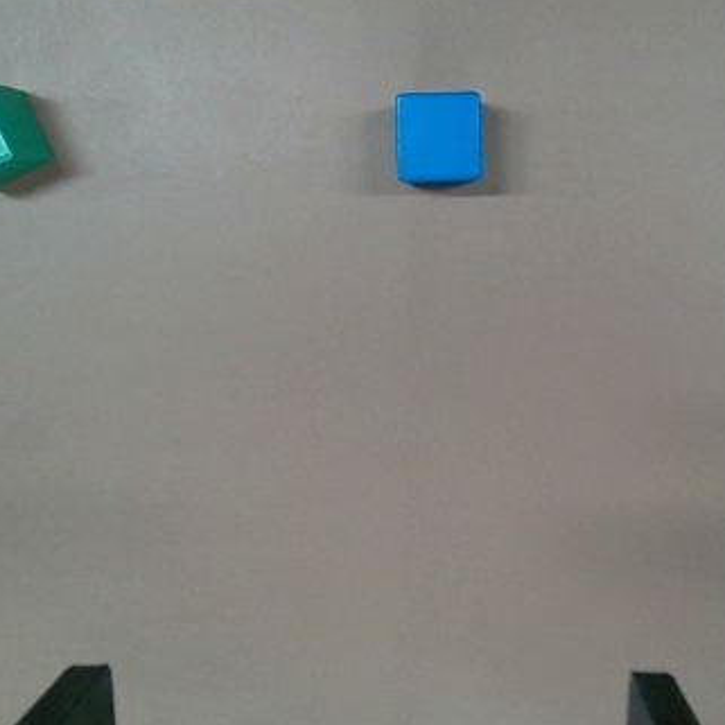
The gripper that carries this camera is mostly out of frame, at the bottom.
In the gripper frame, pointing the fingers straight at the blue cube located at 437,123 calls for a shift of 13 mm right and 163 mm up.
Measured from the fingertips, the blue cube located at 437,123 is 390 mm away.
